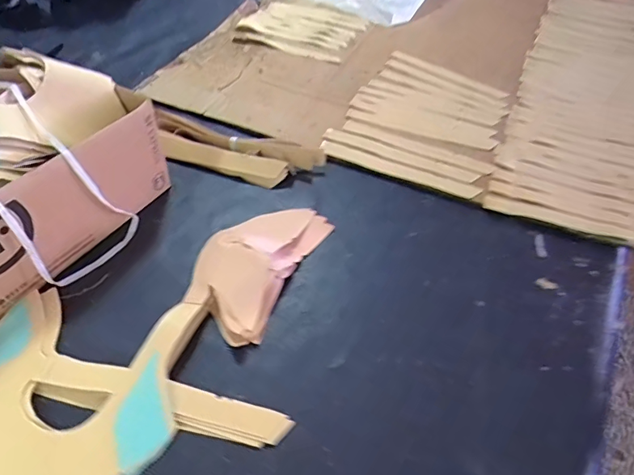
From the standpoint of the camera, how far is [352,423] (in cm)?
30.6

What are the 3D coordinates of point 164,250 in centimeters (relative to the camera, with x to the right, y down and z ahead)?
(-14.0, 1.2, 40.6)

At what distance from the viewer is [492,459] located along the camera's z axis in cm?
29.6

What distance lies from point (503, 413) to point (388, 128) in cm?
32.7

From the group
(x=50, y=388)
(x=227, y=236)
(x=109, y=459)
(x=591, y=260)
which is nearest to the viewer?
(x=109, y=459)

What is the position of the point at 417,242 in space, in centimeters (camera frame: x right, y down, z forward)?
(9.6, 0.5, 42.1)

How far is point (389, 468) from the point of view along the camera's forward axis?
0.29 metres

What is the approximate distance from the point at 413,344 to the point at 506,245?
0.494 feet

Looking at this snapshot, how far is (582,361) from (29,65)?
0.50 m

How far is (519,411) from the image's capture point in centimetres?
31.4

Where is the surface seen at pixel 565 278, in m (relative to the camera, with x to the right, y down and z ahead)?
(0.223, 0.036, 0.396)

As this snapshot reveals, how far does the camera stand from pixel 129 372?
0.31m

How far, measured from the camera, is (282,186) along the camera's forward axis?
46.1 centimetres

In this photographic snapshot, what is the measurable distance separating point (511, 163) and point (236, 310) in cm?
33.8

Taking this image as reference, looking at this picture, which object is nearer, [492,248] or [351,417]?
[351,417]

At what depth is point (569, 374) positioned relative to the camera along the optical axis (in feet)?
1.09

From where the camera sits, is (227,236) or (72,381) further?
(227,236)

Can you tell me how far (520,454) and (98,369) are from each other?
0.969 feet

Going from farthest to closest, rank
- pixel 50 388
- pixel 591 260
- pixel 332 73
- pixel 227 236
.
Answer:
pixel 332 73 → pixel 591 260 → pixel 227 236 → pixel 50 388

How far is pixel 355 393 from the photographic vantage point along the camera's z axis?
0.32 metres

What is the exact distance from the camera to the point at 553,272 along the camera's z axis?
400 mm

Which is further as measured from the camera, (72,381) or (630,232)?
(630,232)

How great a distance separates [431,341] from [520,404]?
0.07 metres
